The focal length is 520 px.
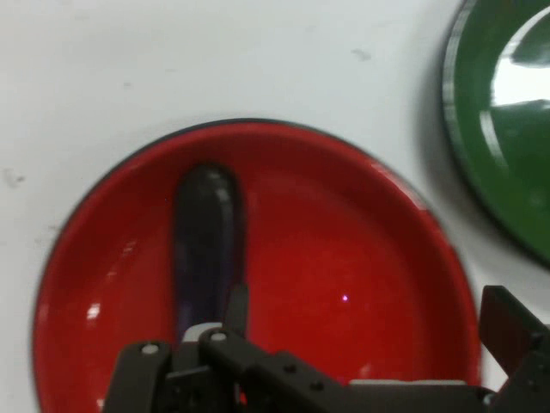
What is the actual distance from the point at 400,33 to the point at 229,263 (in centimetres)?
17.9

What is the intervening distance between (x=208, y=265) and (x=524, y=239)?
0.555 ft

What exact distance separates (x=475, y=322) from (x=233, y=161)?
15.9 cm

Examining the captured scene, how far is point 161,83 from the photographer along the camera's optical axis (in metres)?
0.342

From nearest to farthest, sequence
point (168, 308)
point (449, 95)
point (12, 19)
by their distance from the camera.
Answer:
point (449, 95)
point (168, 308)
point (12, 19)

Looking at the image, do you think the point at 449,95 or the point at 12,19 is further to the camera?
the point at 12,19

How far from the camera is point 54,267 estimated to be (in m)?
0.294

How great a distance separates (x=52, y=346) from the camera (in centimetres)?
29.8

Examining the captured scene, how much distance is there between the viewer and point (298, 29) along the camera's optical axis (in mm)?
335

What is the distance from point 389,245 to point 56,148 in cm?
22.3

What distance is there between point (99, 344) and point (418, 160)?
8.72 inches

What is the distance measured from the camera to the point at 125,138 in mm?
340

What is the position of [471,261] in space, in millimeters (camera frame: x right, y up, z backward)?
(112, -32, -301)

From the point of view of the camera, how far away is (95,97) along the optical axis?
34.6 cm

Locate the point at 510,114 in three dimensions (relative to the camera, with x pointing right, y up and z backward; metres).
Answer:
(0.134, 0.053, -0.300)

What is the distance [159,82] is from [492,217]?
22.2 cm

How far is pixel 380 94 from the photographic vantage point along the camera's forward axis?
12.69 inches

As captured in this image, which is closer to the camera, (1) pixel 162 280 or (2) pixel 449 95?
(2) pixel 449 95

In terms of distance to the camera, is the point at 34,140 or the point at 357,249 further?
the point at 34,140

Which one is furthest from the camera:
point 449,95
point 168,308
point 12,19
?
point 12,19

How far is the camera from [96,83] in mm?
347

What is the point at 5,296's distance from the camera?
0.335m

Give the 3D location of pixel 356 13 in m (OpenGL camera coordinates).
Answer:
(0.051, 0.122, -0.332)
